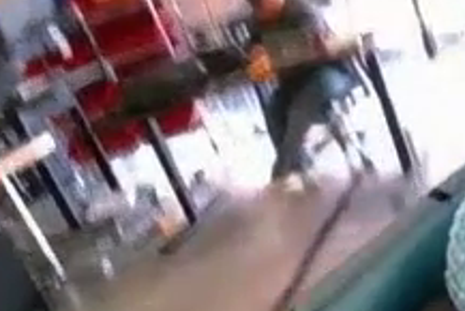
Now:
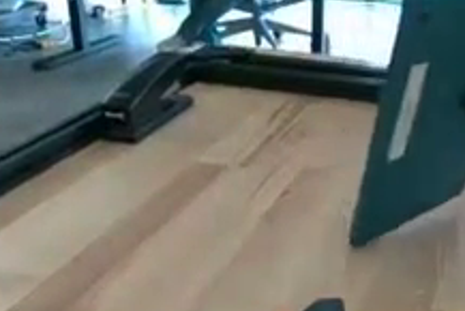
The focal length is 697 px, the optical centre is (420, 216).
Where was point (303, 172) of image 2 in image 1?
out of view
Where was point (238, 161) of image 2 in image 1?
out of view
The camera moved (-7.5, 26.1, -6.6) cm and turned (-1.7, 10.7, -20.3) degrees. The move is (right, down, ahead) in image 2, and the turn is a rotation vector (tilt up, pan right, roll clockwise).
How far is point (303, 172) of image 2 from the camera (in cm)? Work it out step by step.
Same point in image 1: out of view, so can't triangulate
Estimated depth ≈ 57.8 cm
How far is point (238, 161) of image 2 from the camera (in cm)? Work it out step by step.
Same point in image 1: out of view, so can't triangulate
Estimated depth ≈ 59.0 cm
